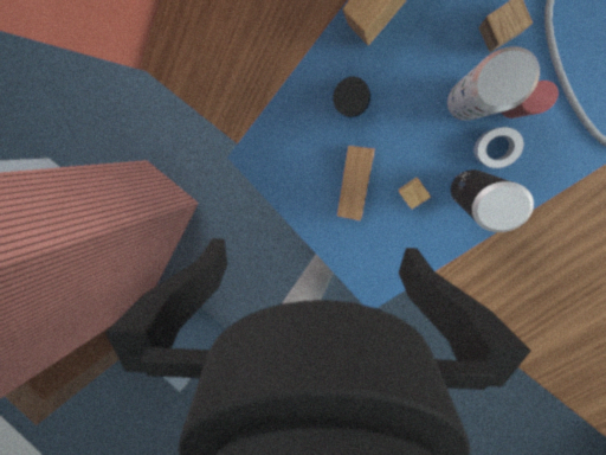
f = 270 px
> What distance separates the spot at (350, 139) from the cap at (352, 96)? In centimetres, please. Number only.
6.3
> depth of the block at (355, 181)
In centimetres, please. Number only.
42.6
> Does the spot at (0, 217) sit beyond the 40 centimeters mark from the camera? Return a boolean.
True
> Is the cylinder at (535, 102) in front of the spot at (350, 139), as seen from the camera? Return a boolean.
True
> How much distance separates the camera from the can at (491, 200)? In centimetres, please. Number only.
27.7
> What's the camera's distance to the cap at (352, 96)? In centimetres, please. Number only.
38.8
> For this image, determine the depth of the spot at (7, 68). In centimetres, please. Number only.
144.0
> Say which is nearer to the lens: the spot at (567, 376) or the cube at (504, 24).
cube at (504, 24)
